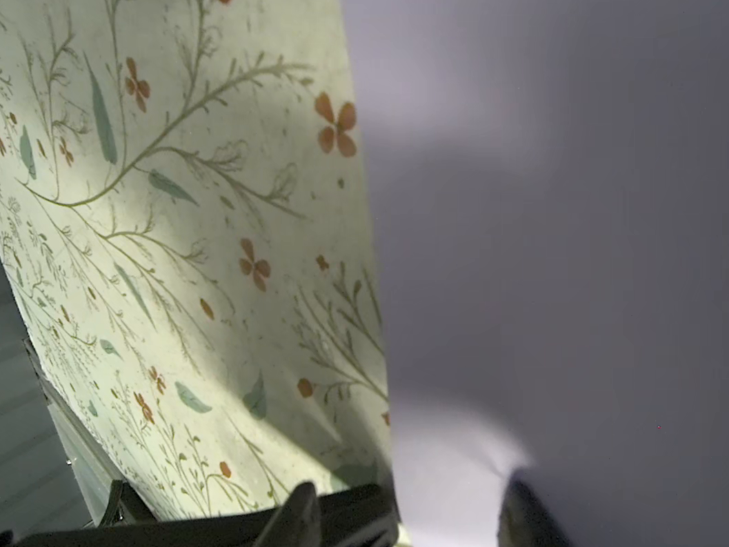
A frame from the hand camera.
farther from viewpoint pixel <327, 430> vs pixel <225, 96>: pixel <327, 430>
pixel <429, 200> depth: 3.1 inches
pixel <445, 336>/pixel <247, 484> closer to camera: pixel <445, 336>
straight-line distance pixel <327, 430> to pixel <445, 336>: 2.4 inches
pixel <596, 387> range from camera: 2.7 inches
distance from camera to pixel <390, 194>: 3.3 inches
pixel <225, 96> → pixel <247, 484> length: 5.9 inches
